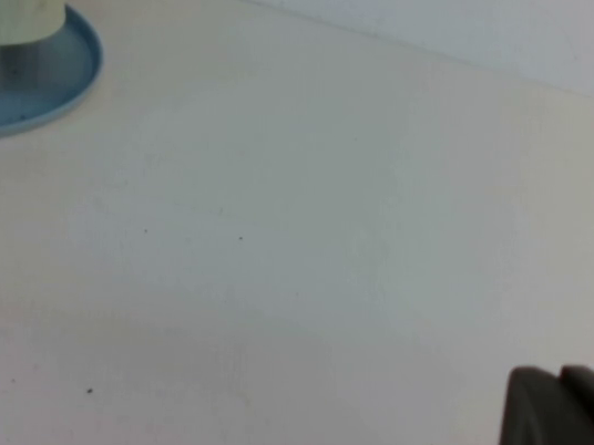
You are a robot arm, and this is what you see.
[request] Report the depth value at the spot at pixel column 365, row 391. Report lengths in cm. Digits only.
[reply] 29.4
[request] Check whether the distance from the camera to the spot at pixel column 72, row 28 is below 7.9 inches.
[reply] no
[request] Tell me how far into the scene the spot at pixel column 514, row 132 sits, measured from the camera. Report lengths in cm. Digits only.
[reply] 48.8
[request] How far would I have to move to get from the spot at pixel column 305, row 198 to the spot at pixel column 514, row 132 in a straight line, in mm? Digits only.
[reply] 194
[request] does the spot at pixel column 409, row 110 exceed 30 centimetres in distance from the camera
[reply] yes
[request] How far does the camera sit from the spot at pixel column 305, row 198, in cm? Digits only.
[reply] 37.7
